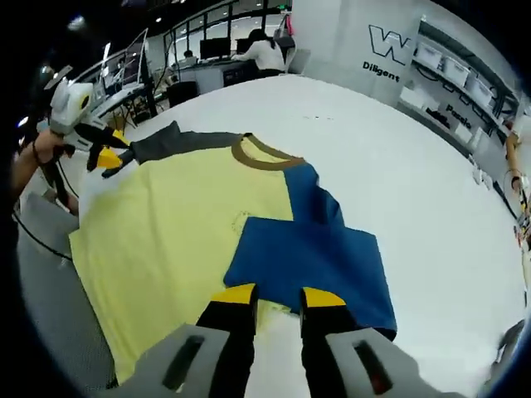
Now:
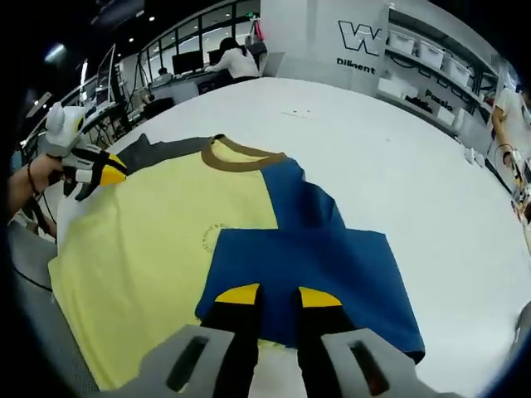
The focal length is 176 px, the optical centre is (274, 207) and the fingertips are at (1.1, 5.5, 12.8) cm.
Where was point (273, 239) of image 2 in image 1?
[288, 228]
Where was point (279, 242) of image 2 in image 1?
[292, 231]
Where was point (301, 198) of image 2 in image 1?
[313, 199]
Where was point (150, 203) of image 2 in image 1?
[183, 187]
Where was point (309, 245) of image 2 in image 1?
[315, 235]
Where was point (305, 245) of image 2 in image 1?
[312, 235]
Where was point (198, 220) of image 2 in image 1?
[226, 207]
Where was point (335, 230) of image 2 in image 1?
[336, 227]
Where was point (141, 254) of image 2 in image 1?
[173, 230]
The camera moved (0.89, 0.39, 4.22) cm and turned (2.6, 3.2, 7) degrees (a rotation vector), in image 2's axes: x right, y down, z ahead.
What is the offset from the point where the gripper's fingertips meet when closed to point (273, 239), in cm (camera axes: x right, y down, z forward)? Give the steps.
Same point in image 1: (288, 228)
Lens distortion: small
Without the rotation = (288, 228) rotated by (-2.6, -3.2, -7) degrees = (281, 235)
Disparity in x = 281 - 273 = 8 px, too small to triangulate
Depth by eye: about 14.6 cm
Right of the camera = (x - centre x) * depth / focal length = (273 - 274) * 14.6 / 176 = -0.1 cm
Down from the camera = (y - centre y) * depth / focal length = (239 - 207) * 14.6 / 176 = 2.7 cm
From the fingertips = (right, down, depth) - fingertips = (-0.1, 2.7, 14.6) - (1.1, 5.5, 12.8) = (-1.2, -2.8, 1.8) cm
Between the fingers? no
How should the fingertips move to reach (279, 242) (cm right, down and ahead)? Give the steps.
Same point in image 1: (292, 231)
Lens distortion: small
Without the rotation = (292, 231) rotated by (-2.6, -3.2, -7) degrees = (286, 237)
Disparity in x = 286 - 279 = 7 px, too small to triangulate
Depth by eye: about 14.3 cm
Right of the camera = (x - centre x) * depth / focal length = (279 - 274) * 14.3 / 176 = 0.4 cm
Down from the camera = (y - centre y) * depth / focal length = (242 - 207) * 14.3 / 176 = 2.8 cm
From the fingertips = (right, down, depth) - fingertips = (0.4, 2.8, 14.3) - (1.1, 5.5, 12.8) = (-0.7, -2.7, 1.5) cm
Between the fingers? no
